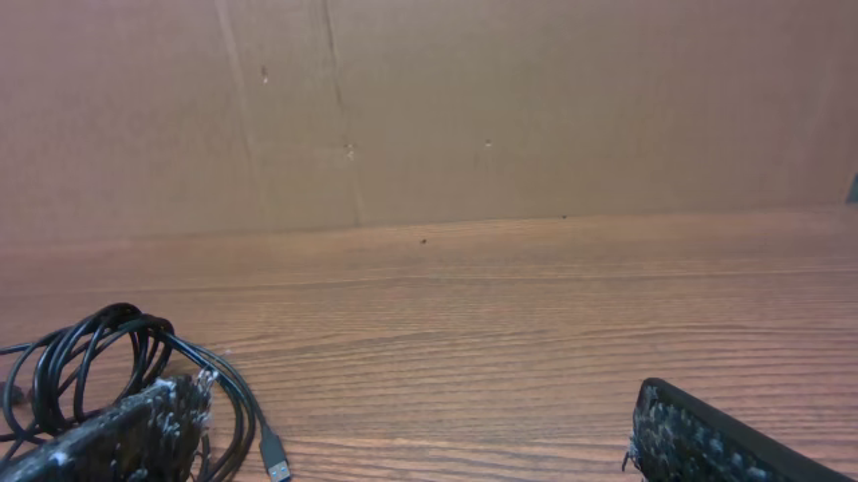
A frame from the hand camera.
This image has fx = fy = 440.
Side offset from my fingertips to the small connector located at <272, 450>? 10.7 cm to the left
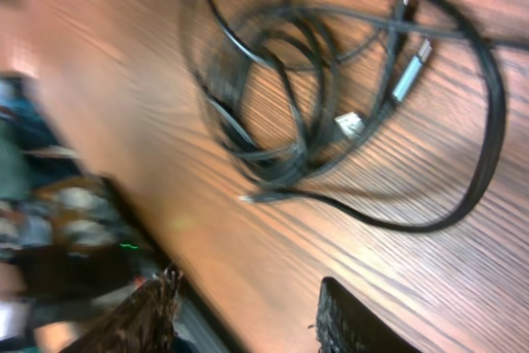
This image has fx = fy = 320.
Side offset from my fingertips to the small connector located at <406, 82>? 7.8 cm to the right
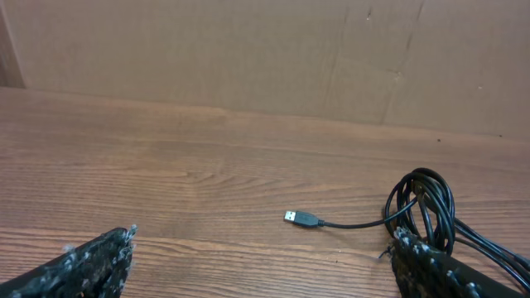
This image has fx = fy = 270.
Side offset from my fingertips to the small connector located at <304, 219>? 4.7 cm to the right
